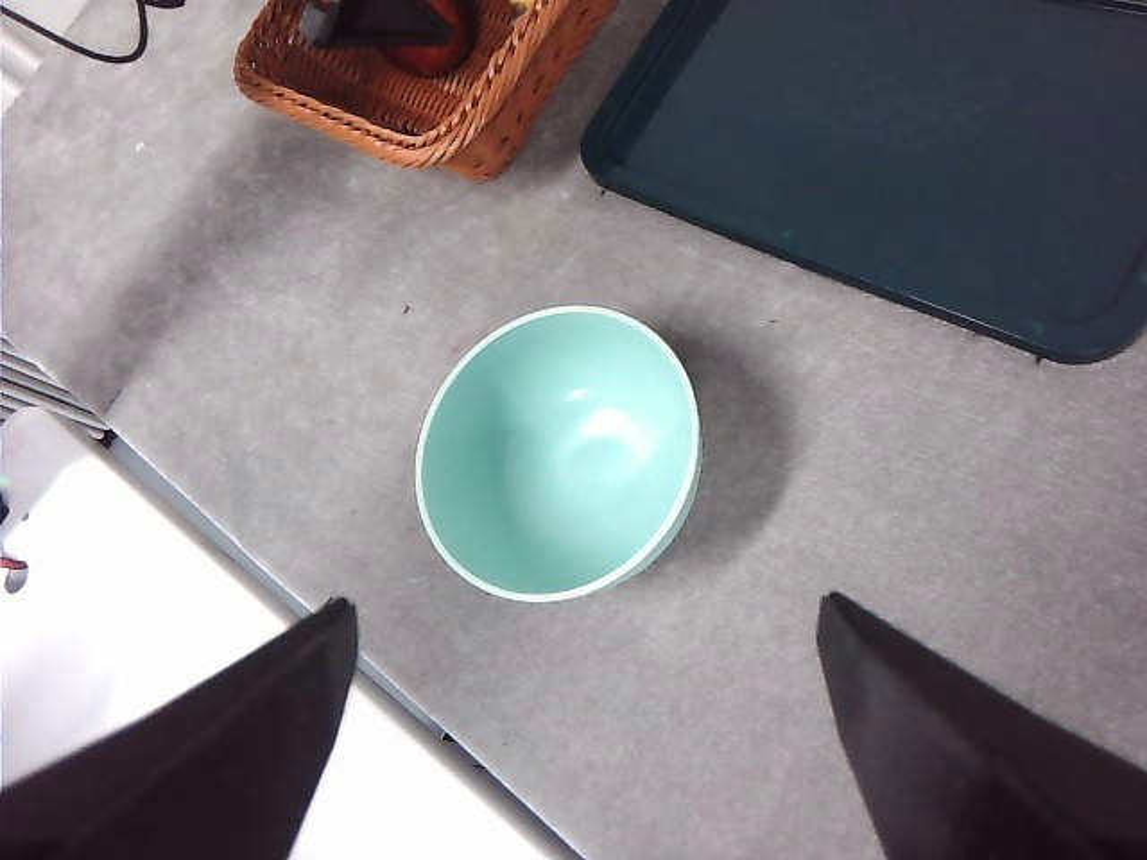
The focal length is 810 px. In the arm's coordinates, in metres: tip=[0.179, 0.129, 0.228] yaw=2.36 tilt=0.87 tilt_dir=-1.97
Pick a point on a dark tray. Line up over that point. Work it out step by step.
Dark tray: pixel (877, 163)
Going straight down, the gripper lands at: (815, 722)
Gap right in the picture ≈ 0.054 m
Gap up in the picture ≈ 0.230 m
Picture right, in the arm's axes = (cos(yaw), sin(yaw)) = (cos(2.36), sin(2.36)) = (-0.710, 0.704)
Picture up, in the arm's axes = (-sin(yaw), cos(yaw)) = (-0.704, -0.710)
Move = gap right · picture right + gap up · picture up = 0.054 · (-0.710, 0.704) + 0.230 · (-0.704, -0.710) = (-0.200, -0.125) m
Goal = tip + move = (0.179, 0.129) + (-0.200, -0.125) = (-0.021, 0.004) m
Distance to move = √((-0.200)² + (-0.125)²) = 0.236 m
Already lined up (within 0.02 m)? 0.236 ≥ 0.02, so no
